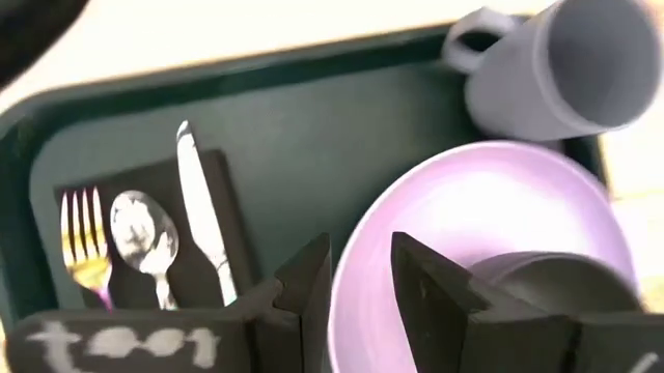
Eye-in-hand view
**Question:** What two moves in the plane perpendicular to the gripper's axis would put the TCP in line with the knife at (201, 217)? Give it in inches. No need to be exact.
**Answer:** left by 4 inches, down by 2 inches

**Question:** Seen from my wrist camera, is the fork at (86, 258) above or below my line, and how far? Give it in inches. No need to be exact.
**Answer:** down by 3 inches

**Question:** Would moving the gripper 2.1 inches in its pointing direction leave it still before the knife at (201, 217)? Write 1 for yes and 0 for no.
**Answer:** 1

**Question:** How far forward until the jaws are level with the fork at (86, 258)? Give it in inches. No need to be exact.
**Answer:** 4 inches

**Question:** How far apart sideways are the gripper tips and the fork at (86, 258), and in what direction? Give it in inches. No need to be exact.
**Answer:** left by 7 inches

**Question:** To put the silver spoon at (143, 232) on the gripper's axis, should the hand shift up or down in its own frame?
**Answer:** down

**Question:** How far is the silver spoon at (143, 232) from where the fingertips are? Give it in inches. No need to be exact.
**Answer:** 8 inches

